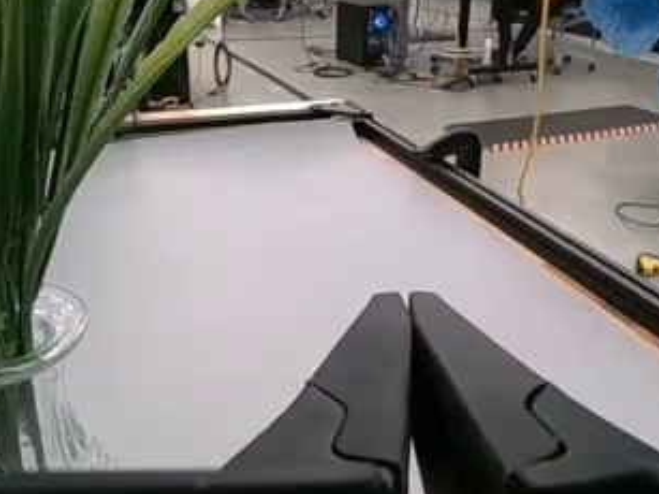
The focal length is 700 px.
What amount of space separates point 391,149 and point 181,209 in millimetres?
264

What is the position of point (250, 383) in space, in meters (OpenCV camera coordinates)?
(-0.043, 0.074, 0.387)

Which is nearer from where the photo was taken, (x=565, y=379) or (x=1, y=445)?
(x=1, y=445)

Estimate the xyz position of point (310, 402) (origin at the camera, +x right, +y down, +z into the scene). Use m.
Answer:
(-0.002, 0.016, 0.071)

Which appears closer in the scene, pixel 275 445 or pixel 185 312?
pixel 275 445

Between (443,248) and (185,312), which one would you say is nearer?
(185,312)

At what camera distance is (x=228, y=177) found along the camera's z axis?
2.224 feet

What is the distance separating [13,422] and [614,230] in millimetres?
2901

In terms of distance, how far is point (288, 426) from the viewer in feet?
0.218

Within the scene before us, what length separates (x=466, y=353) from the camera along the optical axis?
82mm

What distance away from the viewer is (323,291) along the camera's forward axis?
0.483 metres

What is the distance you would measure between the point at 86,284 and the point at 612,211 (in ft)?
9.443

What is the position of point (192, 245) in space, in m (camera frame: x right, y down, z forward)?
(-0.106, -0.001, 0.539)

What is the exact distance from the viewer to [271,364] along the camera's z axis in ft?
1.326

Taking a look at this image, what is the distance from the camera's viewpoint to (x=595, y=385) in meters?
0.394

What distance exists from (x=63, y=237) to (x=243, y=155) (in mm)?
239

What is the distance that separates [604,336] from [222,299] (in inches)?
9.74

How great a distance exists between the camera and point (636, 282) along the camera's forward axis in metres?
0.474

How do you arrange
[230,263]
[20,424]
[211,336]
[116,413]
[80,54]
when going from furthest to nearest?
[230,263], [211,336], [116,413], [20,424], [80,54]

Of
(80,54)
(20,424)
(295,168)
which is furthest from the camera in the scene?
(295,168)

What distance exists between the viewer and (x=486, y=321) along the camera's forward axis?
0.451 meters

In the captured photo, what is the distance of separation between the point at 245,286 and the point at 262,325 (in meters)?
0.050

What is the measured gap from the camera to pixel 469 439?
2.80 inches
